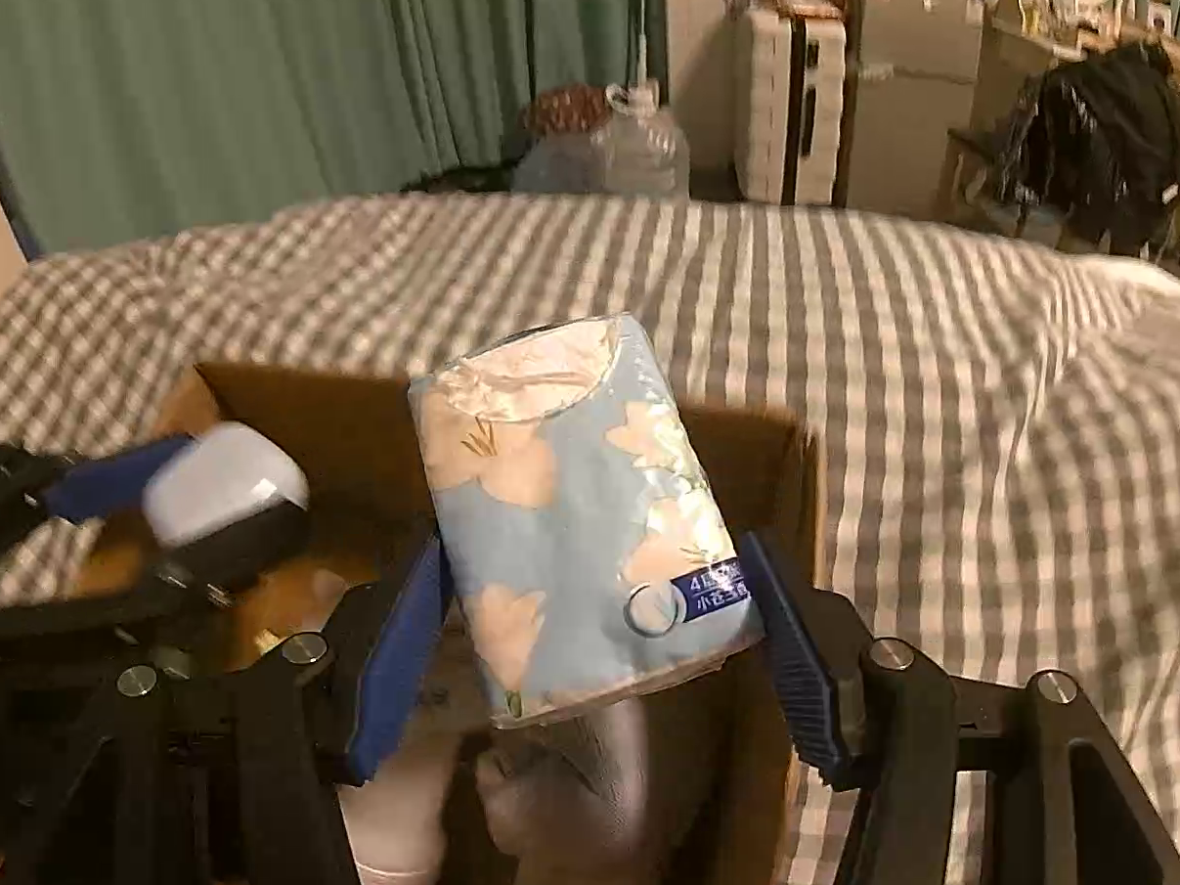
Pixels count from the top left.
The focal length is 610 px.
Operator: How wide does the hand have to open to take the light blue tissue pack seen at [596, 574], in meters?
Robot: about 0.049 m
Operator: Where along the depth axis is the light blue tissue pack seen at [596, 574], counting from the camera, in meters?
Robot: about 0.099 m
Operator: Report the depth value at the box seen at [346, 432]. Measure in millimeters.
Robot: about 197 mm
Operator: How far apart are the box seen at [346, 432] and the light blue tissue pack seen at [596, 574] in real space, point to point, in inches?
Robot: about 5.2 in
